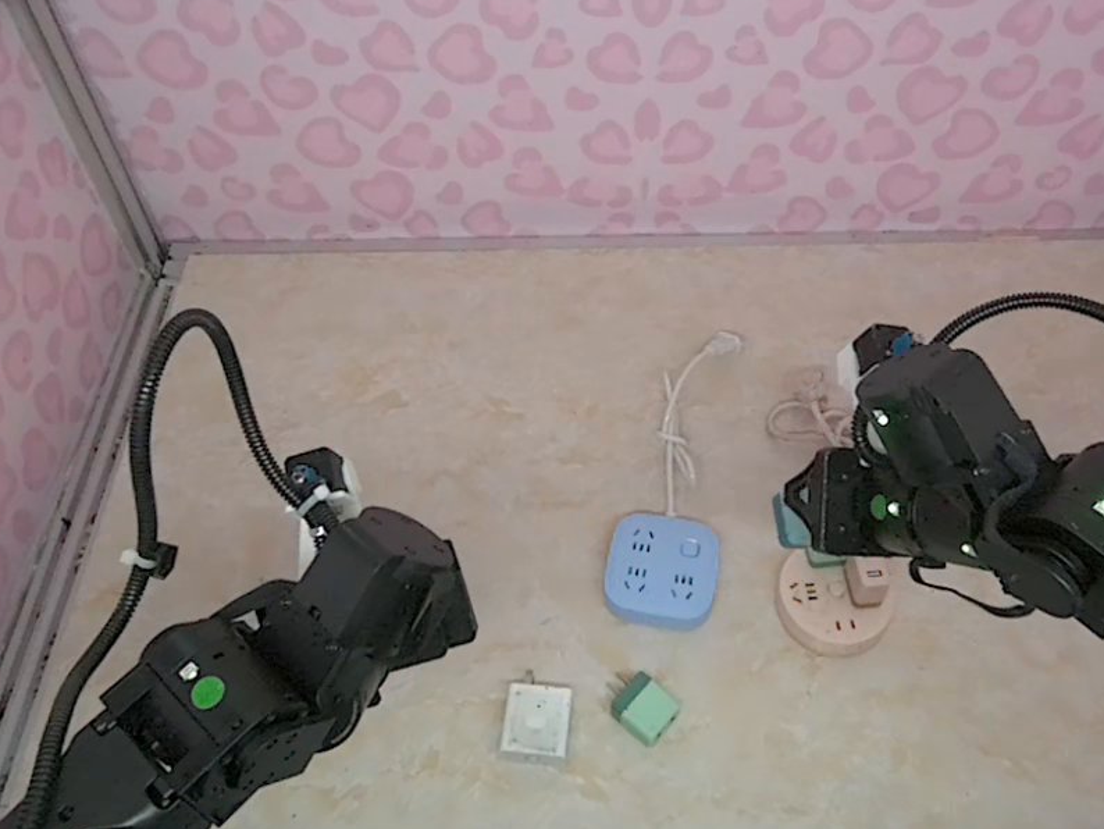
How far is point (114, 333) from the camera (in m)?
1.207
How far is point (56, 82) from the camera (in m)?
1.054
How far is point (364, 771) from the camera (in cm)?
85.1
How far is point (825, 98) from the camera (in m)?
1.121
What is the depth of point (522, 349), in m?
1.134
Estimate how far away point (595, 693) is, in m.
0.891
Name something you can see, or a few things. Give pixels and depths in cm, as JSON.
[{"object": "blue square power strip", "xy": [666, 569], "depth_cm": 93.5}, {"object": "white charger plug", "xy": [534, 714], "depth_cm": 85.3}]
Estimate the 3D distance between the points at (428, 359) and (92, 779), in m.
0.691
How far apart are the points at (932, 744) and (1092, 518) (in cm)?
45.1
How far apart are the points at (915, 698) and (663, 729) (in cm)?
21.9
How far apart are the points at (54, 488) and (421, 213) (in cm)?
49.2
